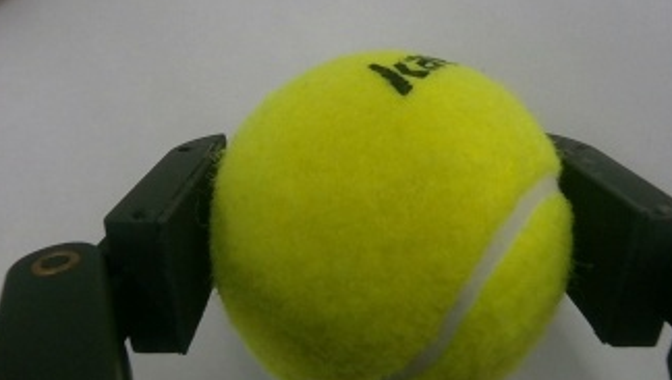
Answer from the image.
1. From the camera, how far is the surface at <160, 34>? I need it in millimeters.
157 mm
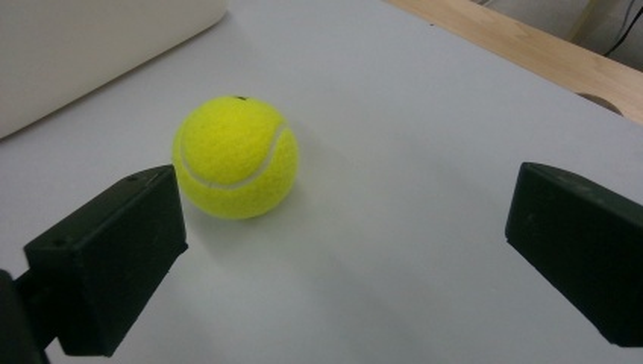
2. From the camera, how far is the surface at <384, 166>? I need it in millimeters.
221 mm
